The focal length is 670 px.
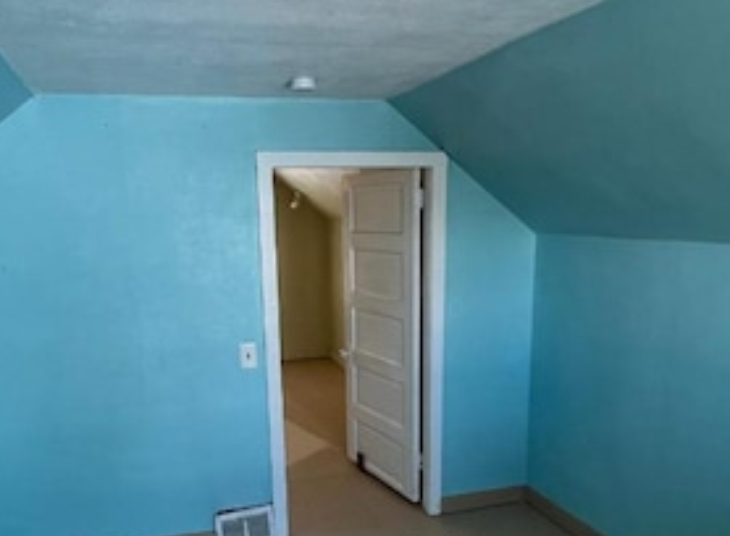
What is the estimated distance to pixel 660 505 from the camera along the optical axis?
284 centimetres

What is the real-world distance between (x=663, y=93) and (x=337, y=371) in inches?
214

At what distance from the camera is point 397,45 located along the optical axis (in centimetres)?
238

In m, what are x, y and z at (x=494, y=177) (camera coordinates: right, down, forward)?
(0.63, -0.41, 3.43)

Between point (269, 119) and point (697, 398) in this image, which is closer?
point (697, 398)

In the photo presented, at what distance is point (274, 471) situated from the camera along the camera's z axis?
3.32 meters

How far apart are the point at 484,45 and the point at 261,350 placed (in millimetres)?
1723

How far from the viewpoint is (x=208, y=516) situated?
323cm

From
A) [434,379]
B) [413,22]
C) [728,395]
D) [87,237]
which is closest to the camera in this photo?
[413,22]

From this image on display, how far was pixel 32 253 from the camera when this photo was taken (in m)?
2.94

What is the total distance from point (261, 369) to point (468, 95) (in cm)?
158

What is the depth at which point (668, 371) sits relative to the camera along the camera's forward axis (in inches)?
111

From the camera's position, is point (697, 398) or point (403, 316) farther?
point (403, 316)

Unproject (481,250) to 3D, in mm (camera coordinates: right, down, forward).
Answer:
(612, -55, 3654)

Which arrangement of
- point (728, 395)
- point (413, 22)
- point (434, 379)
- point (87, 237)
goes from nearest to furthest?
point (413, 22), point (728, 395), point (87, 237), point (434, 379)

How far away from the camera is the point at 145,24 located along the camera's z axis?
2.06 m

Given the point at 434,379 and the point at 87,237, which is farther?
the point at 434,379

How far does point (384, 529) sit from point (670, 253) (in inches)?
77.7

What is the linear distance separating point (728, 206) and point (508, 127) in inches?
35.0

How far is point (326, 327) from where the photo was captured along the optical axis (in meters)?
7.68

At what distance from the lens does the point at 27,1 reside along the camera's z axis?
1798 millimetres

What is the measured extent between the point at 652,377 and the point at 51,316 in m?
2.67

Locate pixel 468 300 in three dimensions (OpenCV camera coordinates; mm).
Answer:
(548, 210, 3641)
